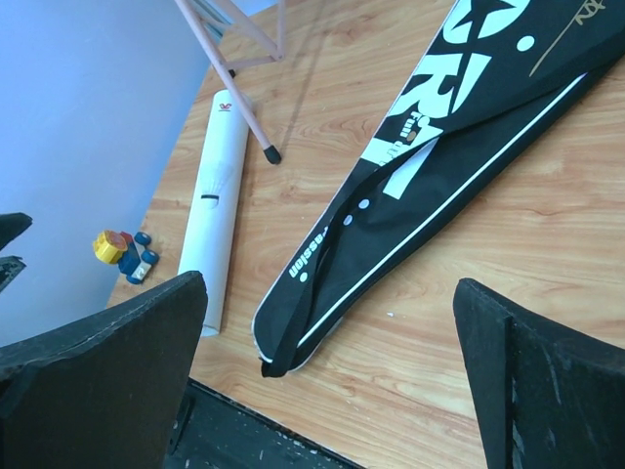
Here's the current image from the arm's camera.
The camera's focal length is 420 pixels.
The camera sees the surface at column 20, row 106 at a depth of 74.7 cm.
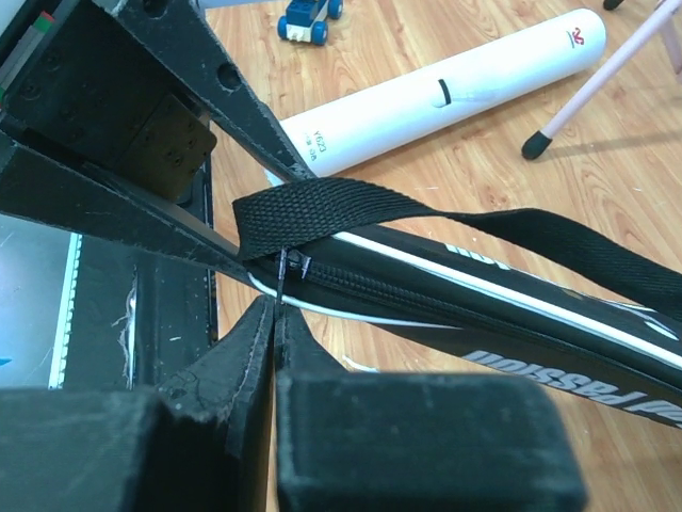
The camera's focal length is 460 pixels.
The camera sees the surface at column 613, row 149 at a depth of 49.5 cm.
